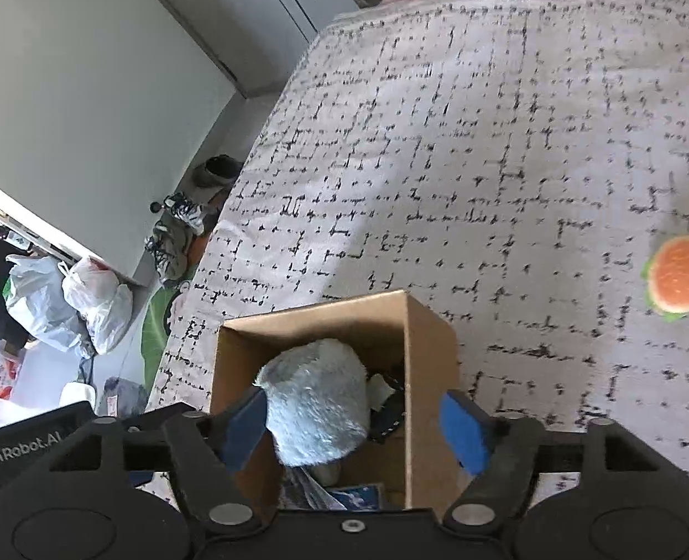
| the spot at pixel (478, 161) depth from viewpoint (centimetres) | 36.7 |
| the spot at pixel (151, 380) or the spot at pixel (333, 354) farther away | spot at pixel (151, 380) |
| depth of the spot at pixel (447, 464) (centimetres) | 22.9 |
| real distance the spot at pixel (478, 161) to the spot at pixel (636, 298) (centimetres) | 19.5 |
